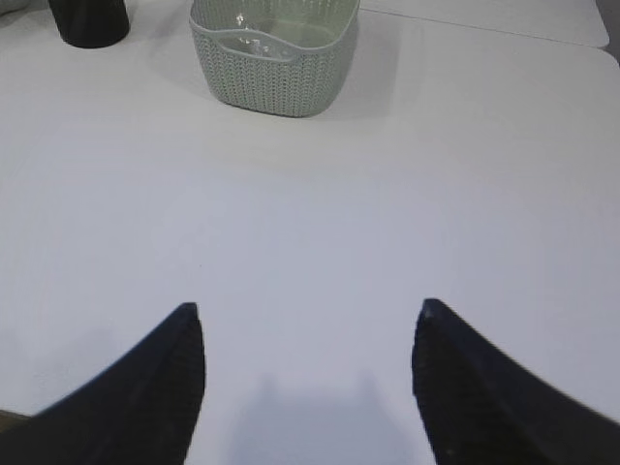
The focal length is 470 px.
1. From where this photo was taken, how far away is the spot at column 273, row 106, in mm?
491 mm
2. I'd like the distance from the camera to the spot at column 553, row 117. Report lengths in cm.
53.5 cm
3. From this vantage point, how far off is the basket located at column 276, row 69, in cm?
44.8 cm
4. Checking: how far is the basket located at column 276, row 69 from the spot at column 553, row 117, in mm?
316 mm
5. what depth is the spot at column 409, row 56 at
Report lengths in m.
0.587 m
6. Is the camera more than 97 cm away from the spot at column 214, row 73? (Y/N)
N
